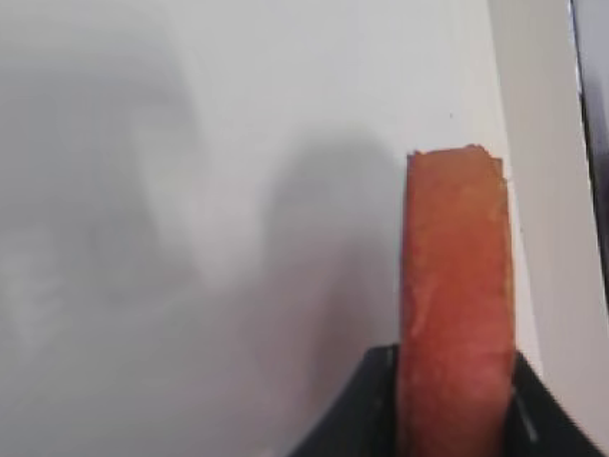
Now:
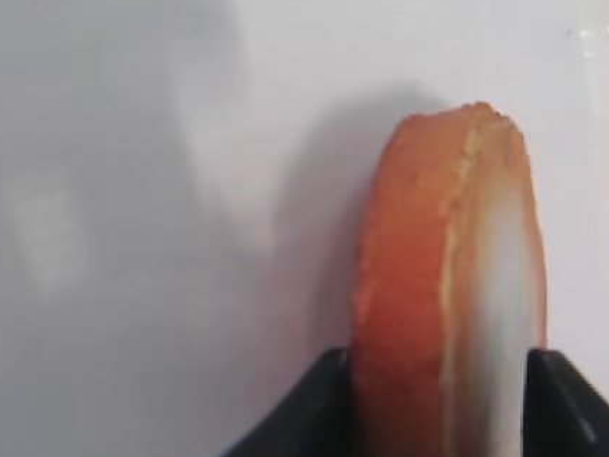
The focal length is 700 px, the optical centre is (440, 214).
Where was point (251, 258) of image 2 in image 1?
[116, 333]
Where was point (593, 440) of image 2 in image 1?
on the gripper
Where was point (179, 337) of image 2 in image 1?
[38, 413]
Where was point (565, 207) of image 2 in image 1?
hidden
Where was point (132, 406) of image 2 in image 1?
out of view
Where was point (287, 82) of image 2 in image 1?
[157, 164]
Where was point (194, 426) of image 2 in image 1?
out of view
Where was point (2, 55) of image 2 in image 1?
out of view
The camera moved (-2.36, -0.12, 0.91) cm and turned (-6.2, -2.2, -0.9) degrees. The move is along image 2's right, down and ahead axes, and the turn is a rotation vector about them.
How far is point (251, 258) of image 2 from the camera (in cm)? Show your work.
Same point in image 1: (116, 333)
Lens distortion: small
With the camera's turn undone = (116, 333) rotated by (6.2, 2.2, 0.9) degrees = (151, 250)
Parallax in x = 151 − 251 = -100 px
Pixels from centre = 151 − 440 = -289 px
Depth = (focal length × move right − pixels from centre × move ahead) / parallax = (700 × (-2.36) − (-289) × 0.91) / (-100) = (-1652 − (-262.99)) / (-100) = -1389.01 / (-100) = 13.9 cm
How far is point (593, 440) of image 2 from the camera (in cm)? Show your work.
Same point in image 1: it moves with the camera, so can't triangulate
Depth ≈ 8.6 cm
